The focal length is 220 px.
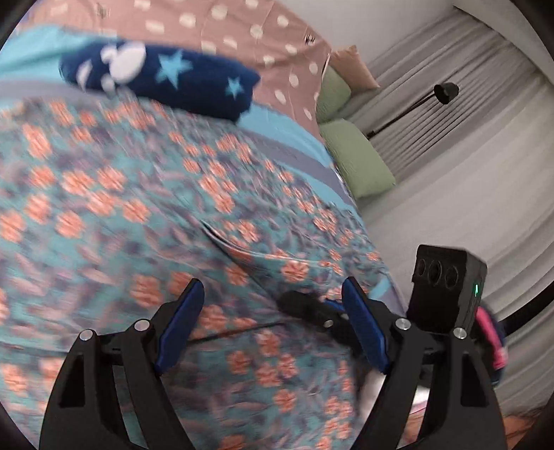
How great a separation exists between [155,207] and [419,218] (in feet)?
4.247

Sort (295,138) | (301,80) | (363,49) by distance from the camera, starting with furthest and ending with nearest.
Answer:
(363,49) → (301,80) → (295,138)

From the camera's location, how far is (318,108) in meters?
1.167

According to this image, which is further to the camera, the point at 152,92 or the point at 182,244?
the point at 152,92

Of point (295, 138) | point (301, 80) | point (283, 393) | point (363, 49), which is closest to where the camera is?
point (283, 393)

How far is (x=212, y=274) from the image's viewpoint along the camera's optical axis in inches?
5.52

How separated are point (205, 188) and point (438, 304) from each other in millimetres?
216

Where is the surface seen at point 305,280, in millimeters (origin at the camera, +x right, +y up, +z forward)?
(24, -47, 179)

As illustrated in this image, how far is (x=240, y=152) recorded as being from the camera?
25.6cm

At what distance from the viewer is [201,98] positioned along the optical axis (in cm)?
24.3

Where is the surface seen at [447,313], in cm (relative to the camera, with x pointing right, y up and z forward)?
(12.4, -6.4, 11.2)

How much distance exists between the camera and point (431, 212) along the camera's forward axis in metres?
1.012

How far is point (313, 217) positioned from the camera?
0.955 ft

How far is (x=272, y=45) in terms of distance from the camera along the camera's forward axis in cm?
74.3

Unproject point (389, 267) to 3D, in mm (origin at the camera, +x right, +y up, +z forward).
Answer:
(683, -258, 1180)

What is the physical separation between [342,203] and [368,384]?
1.278ft

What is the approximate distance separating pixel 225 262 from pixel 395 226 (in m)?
1.252

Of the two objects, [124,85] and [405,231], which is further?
[405,231]

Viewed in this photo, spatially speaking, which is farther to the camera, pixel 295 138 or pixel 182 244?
pixel 295 138

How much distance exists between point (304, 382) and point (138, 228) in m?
0.159

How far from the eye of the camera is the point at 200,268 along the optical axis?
0.136m

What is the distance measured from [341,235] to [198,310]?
254mm

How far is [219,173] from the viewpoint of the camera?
0.662ft
